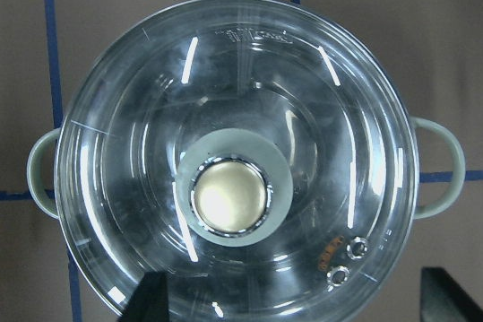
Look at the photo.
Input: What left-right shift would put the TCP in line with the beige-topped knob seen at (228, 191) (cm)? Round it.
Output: left: 3
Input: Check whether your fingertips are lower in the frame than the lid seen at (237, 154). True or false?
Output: true
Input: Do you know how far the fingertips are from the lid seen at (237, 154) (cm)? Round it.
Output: 8
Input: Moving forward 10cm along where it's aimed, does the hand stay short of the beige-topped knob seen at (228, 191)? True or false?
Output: false
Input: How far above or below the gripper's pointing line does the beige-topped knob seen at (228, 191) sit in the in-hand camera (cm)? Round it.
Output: up: 2
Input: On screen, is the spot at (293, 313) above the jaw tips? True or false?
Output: false
